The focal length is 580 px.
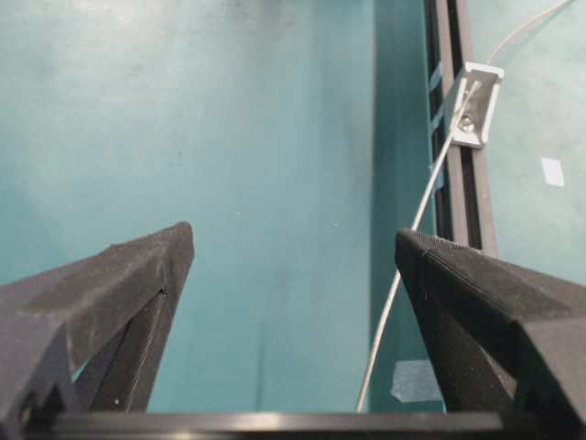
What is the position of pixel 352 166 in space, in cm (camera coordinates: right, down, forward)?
(3.7, -2.7, 31.6)

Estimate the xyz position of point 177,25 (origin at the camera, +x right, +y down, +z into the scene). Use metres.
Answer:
(-0.065, -0.116, 0.354)

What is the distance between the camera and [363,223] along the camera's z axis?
0.298 m

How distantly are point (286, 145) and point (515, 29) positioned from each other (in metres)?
0.201

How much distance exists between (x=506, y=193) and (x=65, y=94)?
9.70 inches

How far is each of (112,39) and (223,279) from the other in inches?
6.51

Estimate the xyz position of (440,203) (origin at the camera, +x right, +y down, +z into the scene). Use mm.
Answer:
(75, -6, 277)

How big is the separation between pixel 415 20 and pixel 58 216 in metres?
0.261

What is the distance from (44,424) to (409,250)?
0.101 metres

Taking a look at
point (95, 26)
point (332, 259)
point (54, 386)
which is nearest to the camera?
point (54, 386)

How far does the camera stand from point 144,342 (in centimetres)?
13.4

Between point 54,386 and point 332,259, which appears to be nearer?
point 54,386

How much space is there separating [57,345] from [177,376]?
163 millimetres

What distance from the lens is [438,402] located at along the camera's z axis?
25.3 centimetres

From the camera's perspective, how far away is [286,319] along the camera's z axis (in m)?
0.264

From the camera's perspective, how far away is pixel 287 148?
1.038 feet

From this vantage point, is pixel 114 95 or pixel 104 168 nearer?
pixel 104 168

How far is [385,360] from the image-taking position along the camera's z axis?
0.852 feet

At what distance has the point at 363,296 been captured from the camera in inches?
10.85

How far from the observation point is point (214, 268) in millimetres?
272

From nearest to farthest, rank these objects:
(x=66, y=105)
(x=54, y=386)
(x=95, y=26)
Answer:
1. (x=54, y=386)
2. (x=66, y=105)
3. (x=95, y=26)

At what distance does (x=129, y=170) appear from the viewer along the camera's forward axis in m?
0.293

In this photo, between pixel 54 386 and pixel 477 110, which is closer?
pixel 54 386
